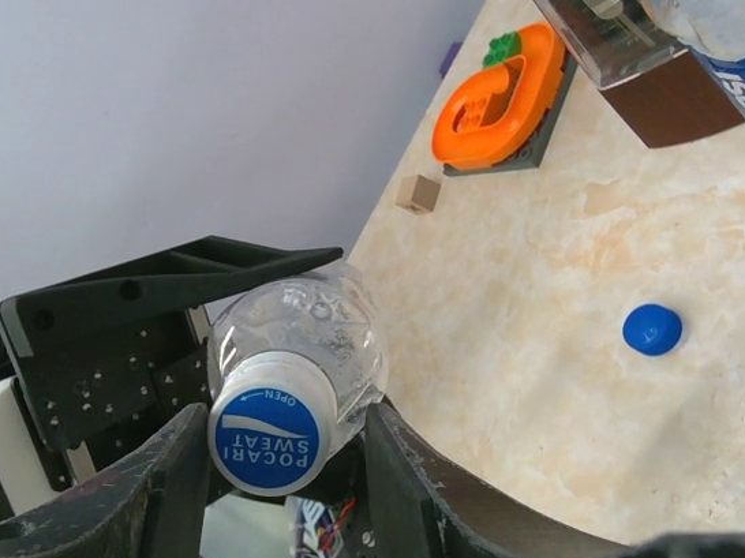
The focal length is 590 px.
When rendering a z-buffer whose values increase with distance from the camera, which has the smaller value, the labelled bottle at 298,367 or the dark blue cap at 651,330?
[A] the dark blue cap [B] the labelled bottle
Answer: [B]
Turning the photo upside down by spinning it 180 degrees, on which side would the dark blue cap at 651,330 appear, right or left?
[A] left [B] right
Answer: [A]
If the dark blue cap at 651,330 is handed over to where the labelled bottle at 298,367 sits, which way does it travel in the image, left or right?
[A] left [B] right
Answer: [A]
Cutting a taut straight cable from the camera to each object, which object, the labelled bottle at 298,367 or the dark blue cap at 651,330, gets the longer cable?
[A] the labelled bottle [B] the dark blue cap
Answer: [B]
